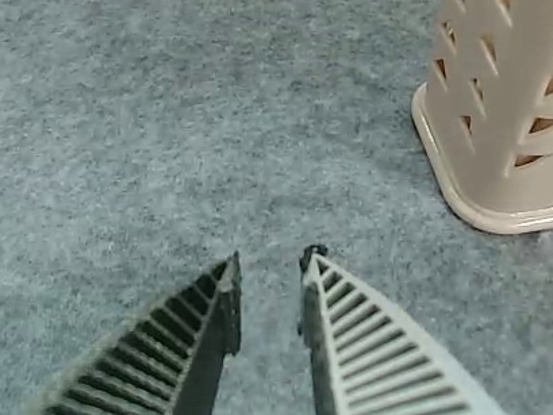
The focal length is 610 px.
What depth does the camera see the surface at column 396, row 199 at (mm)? 212 millimeters
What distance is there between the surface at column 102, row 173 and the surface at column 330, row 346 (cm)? 15.0 centimeters
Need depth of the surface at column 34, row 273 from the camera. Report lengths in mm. 202 millimeters
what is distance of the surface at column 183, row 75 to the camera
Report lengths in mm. 254 millimeters
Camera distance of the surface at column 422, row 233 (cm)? 20.4 centimeters
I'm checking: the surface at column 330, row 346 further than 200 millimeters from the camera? No
